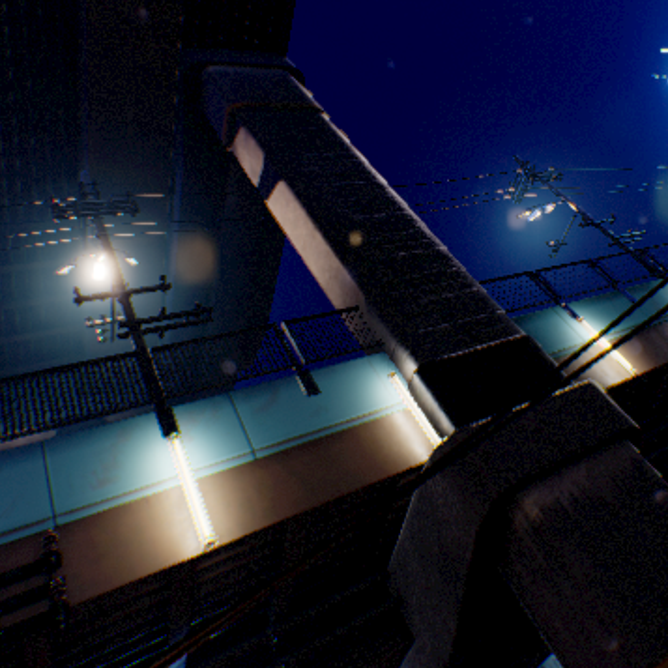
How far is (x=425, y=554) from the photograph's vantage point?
11541 mm

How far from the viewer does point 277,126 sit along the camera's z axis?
1770 cm

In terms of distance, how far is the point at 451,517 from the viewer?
415 inches

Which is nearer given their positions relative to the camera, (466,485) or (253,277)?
(466,485)

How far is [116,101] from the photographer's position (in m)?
19.1

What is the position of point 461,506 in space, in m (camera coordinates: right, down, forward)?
(2.14, 2.74, 10.23)

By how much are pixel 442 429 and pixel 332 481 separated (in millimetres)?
2244

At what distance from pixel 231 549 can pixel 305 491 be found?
1.42 meters

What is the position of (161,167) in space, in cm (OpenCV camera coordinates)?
(-593, -596, 2141)

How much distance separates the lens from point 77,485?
9733 millimetres

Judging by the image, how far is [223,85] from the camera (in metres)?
18.9

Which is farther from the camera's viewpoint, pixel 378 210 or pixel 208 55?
pixel 208 55

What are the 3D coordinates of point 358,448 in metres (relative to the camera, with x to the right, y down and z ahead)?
(0.50, 1.90, 11.00)

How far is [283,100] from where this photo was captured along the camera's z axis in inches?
748

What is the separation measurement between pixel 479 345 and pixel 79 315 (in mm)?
19668

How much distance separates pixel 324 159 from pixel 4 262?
13.4 metres

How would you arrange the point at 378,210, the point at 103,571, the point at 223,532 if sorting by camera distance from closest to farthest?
the point at 103,571 → the point at 223,532 → the point at 378,210

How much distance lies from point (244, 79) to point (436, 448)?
1451 centimetres

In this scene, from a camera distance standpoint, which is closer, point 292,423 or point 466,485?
point 466,485

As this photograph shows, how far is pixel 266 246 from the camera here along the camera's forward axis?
2558 cm

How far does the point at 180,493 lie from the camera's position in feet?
32.6

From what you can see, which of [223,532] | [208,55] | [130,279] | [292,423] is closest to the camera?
[223,532]

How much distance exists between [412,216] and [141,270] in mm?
12844
